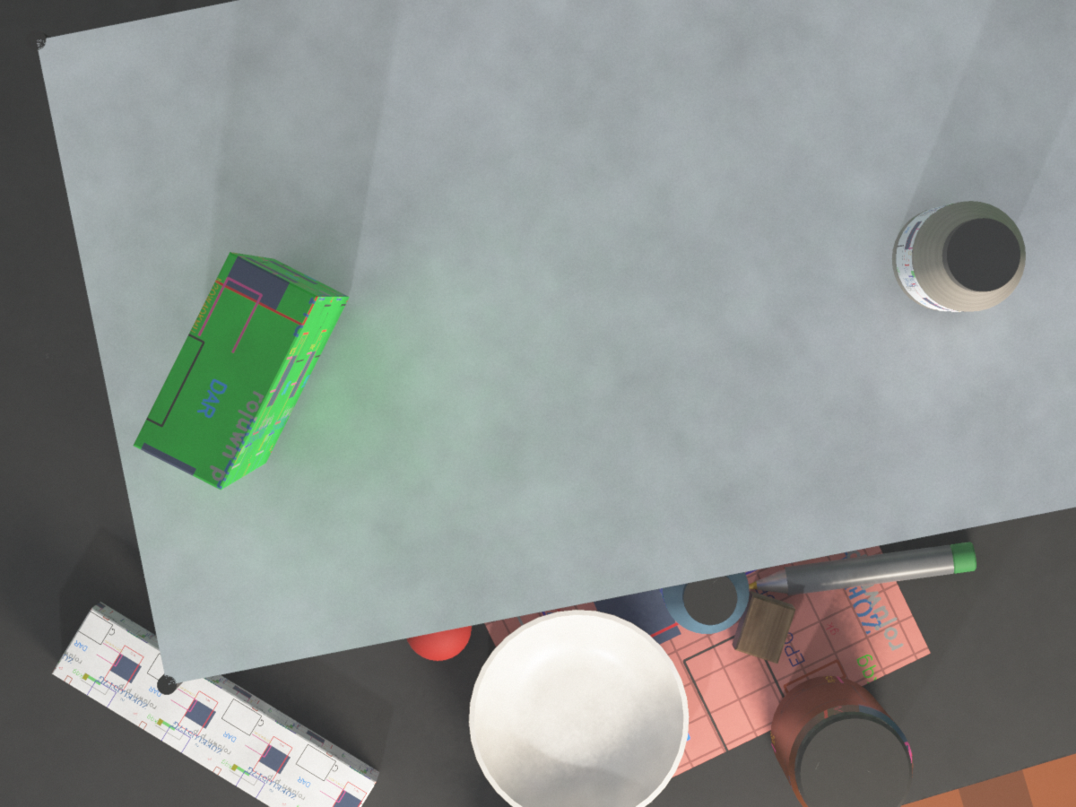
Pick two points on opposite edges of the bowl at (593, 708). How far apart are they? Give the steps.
Physical size: about 12.8 cm
Endpoints: (470, 708), (687, 708)
Apparent size = 687 - 470 = 217 px
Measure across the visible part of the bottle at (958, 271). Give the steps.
Physical size: about 4.5 cm
Endpoints: (958, 203), (958, 310)
Apparent size = 310 - 203 = 107 px
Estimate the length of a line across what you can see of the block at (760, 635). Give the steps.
Physical size: about 3.6 cm
Endpoints: (754, 656), (773, 598)
Apparent size = sqrt((773 - 754)^2 + (656 - 598)^2) = 61 px
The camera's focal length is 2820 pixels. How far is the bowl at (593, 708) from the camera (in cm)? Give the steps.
Distance = focal length * physical size / apparent size = 2820 * 12.8 / 217 = 166.3 cm
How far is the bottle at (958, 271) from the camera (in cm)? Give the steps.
Distance = focal length * physical size / apparent size = 2820 * 4.5 / 107 = 118.6 cm
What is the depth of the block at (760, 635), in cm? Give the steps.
Distance = focal length * physical size / apparent size = 2820 * 3.6 / 61 = 166.4 cm
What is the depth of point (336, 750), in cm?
168.3
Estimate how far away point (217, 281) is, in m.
1.08
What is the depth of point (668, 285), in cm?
125.8
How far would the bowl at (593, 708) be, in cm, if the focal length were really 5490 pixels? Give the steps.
Distance = focal length * physical size / apparent size = 5490 * 12.8 / 217 = 323.8 cm
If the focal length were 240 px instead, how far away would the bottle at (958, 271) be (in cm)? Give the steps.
Distance = focal length * physical size / apparent size = 240 * 4.5 / 107 = 10.1 cm
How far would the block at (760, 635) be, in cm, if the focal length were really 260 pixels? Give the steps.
Distance = focal length * physical size / apparent size = 260 * 3.6 / 61 = 15.3 cm
